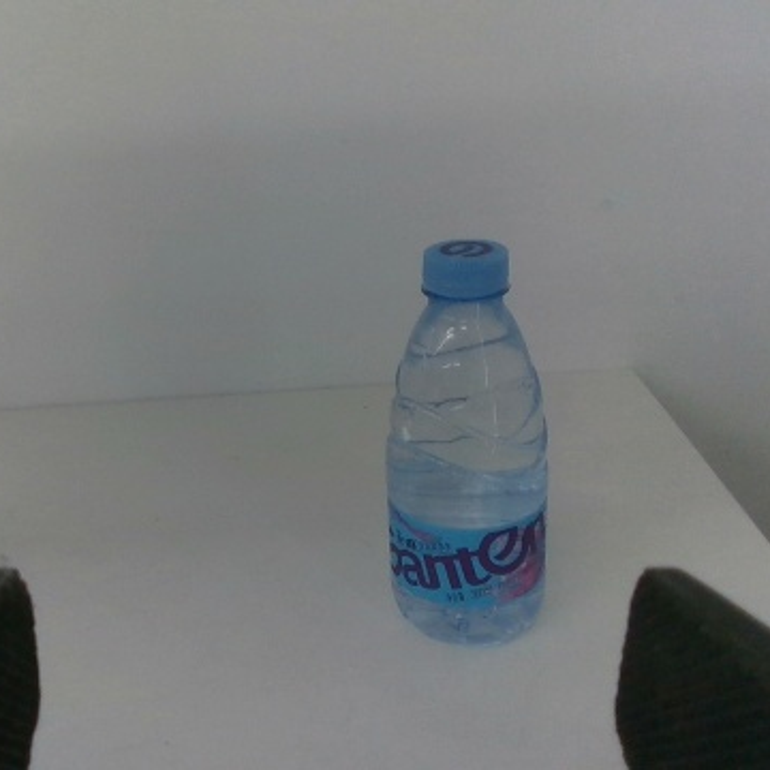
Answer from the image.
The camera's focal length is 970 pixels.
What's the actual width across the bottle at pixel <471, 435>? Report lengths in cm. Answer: 6.2
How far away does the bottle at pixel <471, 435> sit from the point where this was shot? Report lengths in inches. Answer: 14.5
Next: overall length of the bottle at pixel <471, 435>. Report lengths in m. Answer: 0.166
